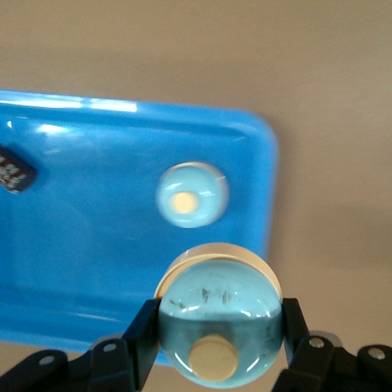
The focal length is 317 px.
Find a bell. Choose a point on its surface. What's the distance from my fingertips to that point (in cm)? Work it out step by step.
Where the fingertips would meet: at (221, 312), depth ≈ 16.4 cm
Bell: at (218, 324), depth ≈ 12.3 cm
Forward = object depth − fingertip depth = 12.3 − 16.4 = -4.1 cm
Right of the fingertips ≈ 0.2 cm
Down from the fingertips ≈ -1.0 cm
Distance = √(forward² + right² + down²) = √((-4.1)² + 0.2² + (-1.0)²) = 4.2 cm
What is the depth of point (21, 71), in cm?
30.8
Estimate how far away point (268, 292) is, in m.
0.134
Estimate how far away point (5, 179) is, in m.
0.302
